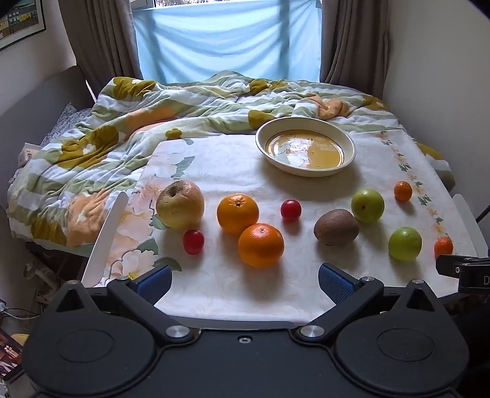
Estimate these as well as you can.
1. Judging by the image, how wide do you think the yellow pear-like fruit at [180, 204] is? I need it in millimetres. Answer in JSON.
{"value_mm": 69}
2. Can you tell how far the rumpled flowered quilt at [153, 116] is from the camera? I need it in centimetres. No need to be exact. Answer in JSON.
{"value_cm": 89}
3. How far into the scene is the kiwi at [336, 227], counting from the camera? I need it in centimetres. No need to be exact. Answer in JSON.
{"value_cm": 28}
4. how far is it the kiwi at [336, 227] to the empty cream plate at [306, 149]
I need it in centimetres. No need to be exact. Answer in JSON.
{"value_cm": 22}
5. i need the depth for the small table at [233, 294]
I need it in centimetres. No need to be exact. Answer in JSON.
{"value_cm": 27}
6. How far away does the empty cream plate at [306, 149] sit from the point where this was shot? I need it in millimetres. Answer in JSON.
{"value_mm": 441}
